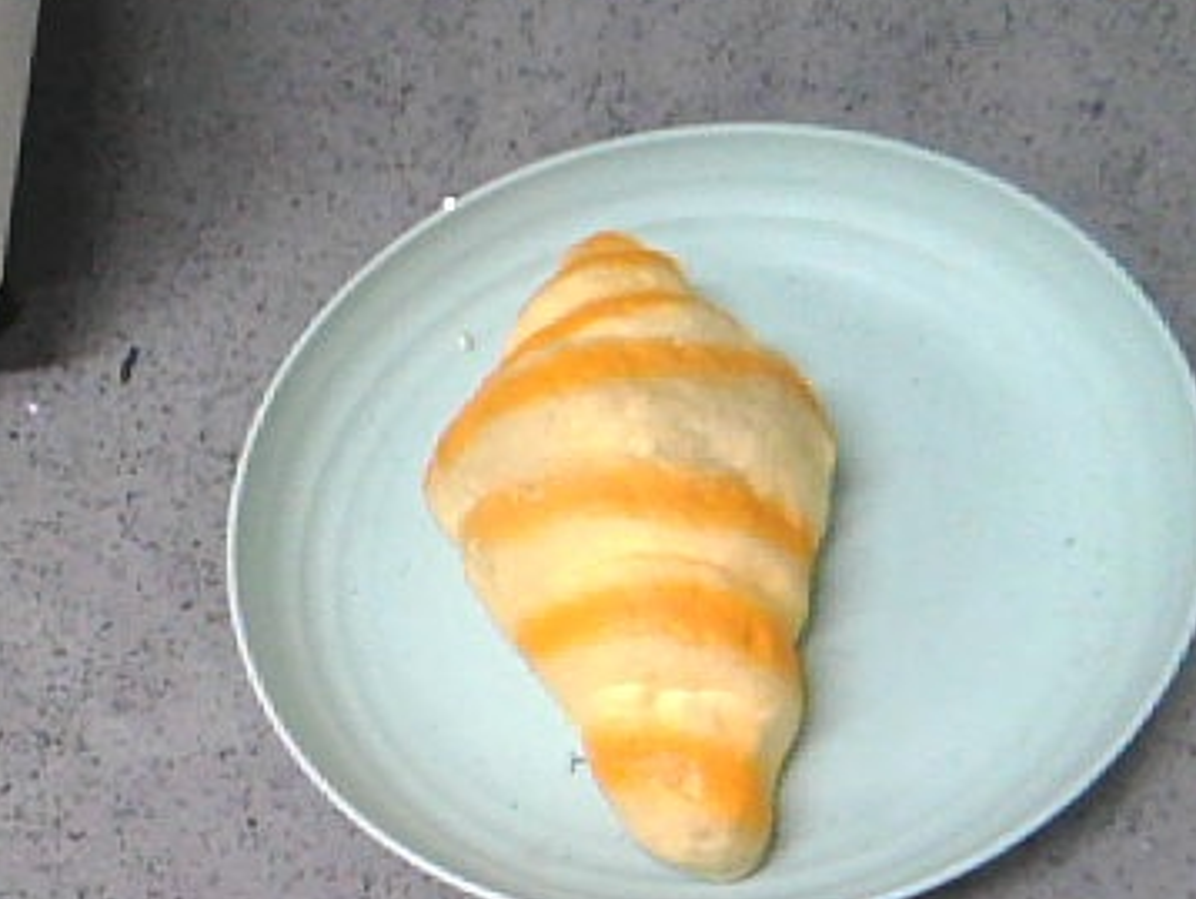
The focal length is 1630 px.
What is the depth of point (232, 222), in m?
0.444
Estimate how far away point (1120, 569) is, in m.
0.329
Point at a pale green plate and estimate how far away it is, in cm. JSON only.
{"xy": [1017, 566], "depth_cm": 34.0}
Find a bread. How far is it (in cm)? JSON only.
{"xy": [629, 482], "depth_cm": 31.8}
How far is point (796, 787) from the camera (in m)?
0.327
